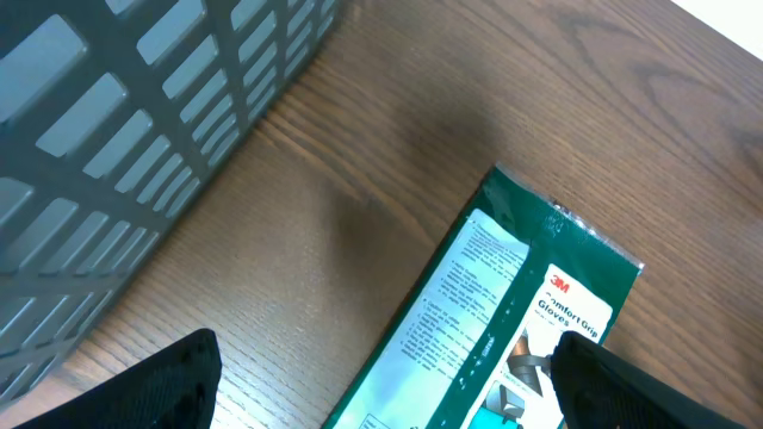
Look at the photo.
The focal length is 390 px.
How big is the sideways gap from the hand to the green glove pack, and which way in cm? Reply in plain English.
=> Centering the tool tip on the green glove pack calls for a sideways translation of 10.5 centimetres to the right.
How much does the wrist need to advance for the fingertips to be even with the green glove pack in cm? Reply in plain English.
=> Along the gripper's pointing direction, the green glove pack lies ahead of the fingertips by 16.1 centimetres.
